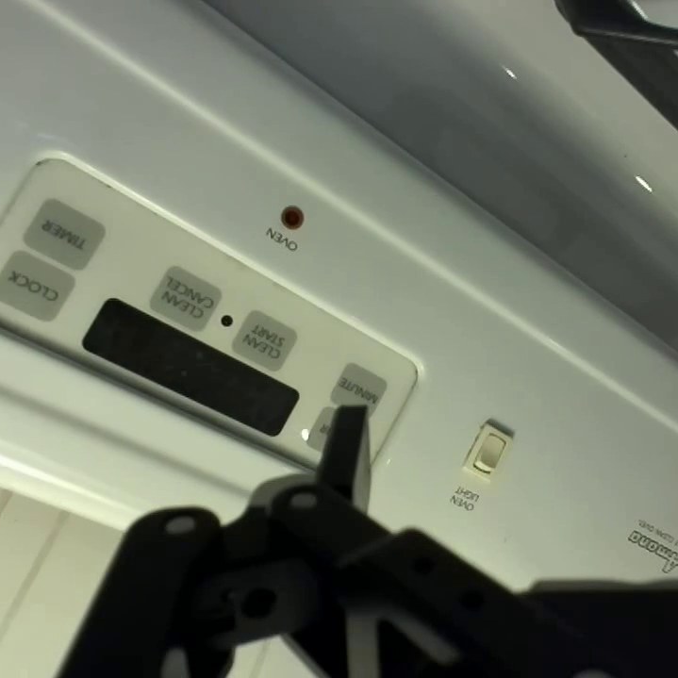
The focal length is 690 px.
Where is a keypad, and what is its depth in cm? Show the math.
Location: (129, 212)
Edges: (155, 393), (231, 258)
Size in the image = sqrt((231 - 155)**2 + (393 - 258)**2) = 155 px
Actual size ~ 5.1 cm
Distance from the camera = focal length * actual size / size in the image = 690 * 5.1 / 155 = 22.7 cm
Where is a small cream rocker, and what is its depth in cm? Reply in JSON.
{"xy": [488, 451], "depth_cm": 28.2}
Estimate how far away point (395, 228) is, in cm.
25.3
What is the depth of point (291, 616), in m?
0.12
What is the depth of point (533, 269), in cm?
28.4
